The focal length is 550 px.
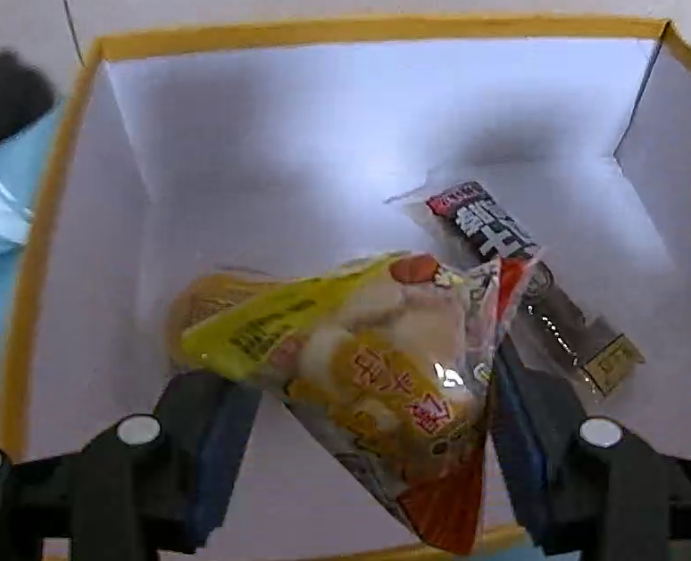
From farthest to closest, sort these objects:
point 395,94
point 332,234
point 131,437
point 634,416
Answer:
point 332,234
point 395,94
point 634,416
point 131,437

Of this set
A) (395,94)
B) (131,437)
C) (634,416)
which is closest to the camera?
(131,437)

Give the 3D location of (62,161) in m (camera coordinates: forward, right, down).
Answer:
(0.194, -0.113, -0.043)

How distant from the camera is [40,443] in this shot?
5.71 inches

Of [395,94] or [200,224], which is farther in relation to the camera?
[200,224]

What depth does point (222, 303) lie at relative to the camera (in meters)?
0.243

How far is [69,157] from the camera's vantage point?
19.9 cm

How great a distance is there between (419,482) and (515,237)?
0.219 meters

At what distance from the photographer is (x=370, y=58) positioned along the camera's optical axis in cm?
26.0

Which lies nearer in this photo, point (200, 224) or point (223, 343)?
point (223, 343)

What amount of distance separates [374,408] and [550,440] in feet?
0.092

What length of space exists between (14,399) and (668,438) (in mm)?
283

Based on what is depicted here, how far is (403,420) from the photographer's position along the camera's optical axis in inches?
3.41

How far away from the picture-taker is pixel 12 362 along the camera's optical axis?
141 mm

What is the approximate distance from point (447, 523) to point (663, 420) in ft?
0.713

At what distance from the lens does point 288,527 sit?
22.5 centimetres

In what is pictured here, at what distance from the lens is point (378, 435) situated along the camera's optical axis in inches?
3.45

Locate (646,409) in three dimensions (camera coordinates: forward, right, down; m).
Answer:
(0.251, 0.154, 0.073)

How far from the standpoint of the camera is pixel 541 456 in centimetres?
7.4

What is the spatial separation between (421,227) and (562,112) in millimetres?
117

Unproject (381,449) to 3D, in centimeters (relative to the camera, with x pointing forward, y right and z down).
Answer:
(8.8, 0.6, 2.8)

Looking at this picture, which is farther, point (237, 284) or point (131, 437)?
point (237, 284)

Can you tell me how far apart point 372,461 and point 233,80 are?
0.225 metres
